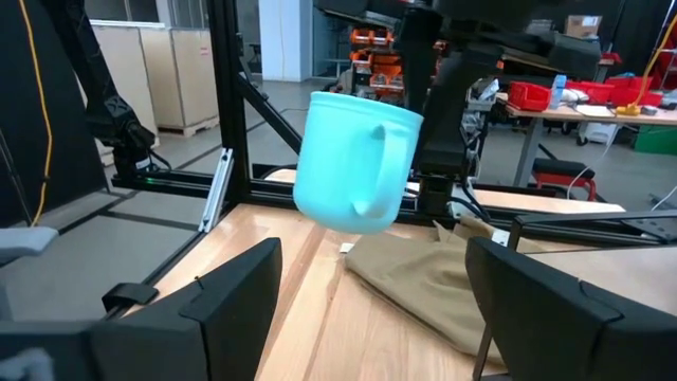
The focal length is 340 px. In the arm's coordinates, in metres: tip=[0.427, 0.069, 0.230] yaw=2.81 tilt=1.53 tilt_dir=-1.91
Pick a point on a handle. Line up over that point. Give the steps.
Handle: pixel (372, 206)
Going straight down, the gripper lands: below the picture
Offset right in the picture ≈ 0.013 m
Offset up in the picture ≈ 0.112 m
Picture right, in the arm's axes = (cos(yaw), sin(yaw)) = (cos(2.81), sin(2.81)) = (-0.946, 0.326)
Picture up, in the arm's axes = (-sin(yaw), cos(yaw)) = (-0.326, -0.946)
Move = offset right * picture right + offset up * picture up = 0.013 * (-0.946, 0.326) + 0.112 * (-0.326, -0.946) = (-0.049, -0.102) m
New position = tip + move = (0.427, 0.069) + (-0.049, -0.102) = (0.378, -0.033) m
Length of the move = sqrt((-0.049)^2 + (-0.102)^2) = 0.113 m
Lined up before moving (within 0.02 m)? 0.113 >= 0.02, so no
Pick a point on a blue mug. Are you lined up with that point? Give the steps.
Blue mug: pixel (361, 137)
Going straight down, the gripper lands: below the picture
Offset right in the picture ≈ 0.004 m
Offset up in the picture ≈ 0.125 m
Picture right, in the arm's axes = (cos(yaw), sin(yaw)) = (cos(2.81), sin(2.81)) = (-0.946, 0.326)
Picture up, in the arm's axes = (-sin(yaw), cos(yaw)) = (-0.326, -0.946)
Move = offset right * picture right + offset up * picture up = 0.004 * (-0.946, 0.326) + 0.125 * (-0.326, -0.946) = (-0.045, -0.117) m
New position = tip + move = (0.427, 0.069) + (-0.045, -0.117) = (0.382, -0.048) m
Length of the move = sqrt((-0.045)^2 + (-0.117)^2) = 0.125 m
Lined up (within 0.02 m)? 0.125 >= 0.02, so no
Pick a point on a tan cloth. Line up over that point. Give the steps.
Tan cloth: pixel (413, 269)
Going straight down, the gripper lands: below the picture
Offset right in the picture ≈ 0.095 m
Offset up in the picture ≈ 0.294 m
Picture right, in the arm's axes = (cos(yaw), sin(yaw)) = (cos(2.81), sin(2.81)) = (-0.946, 0.326)
Picture up, in the arm's axes = (-sin(yaw), cos(yaw)) = (-0.326, -0.946)
Move = offset right * picture right + offset up * picture up = 0.095 * (-0.946, 0.326) + 0.294 * (-0.326, -0.946) = (-0.186, -0.247) m
New position = tip + move = (0.427, 0.069) + (-0.186, -0.247) = (0.241, -0.178) m
Length of the move = sqrt((-0.186)^2 + (-0.247)^2) = 0.309 m
Lined up before moving (within 0.02 m)? 0.309 >= 0.02, so no
